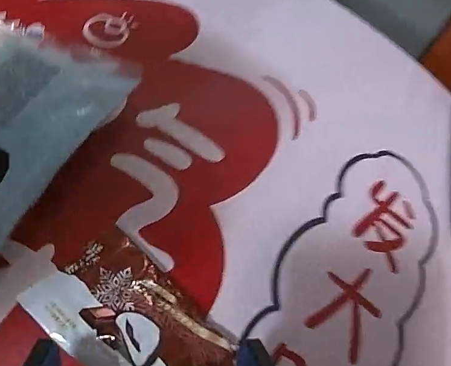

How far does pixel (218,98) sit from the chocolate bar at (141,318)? 12.5 cm
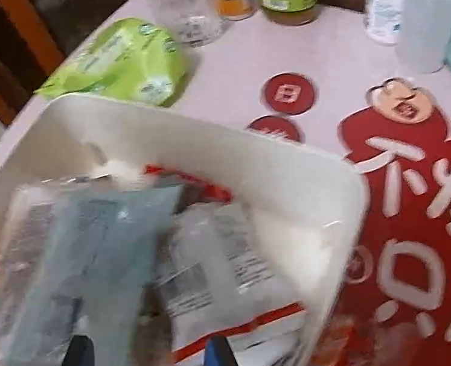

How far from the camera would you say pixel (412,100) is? 35.3 cm
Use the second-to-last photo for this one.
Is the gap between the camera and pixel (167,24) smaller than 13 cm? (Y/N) N
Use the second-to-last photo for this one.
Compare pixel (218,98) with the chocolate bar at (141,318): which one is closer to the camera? the chocolate bar at (141,318)
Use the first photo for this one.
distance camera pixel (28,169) 13.3 cm
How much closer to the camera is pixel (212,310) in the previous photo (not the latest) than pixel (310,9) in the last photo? 27.4 cm
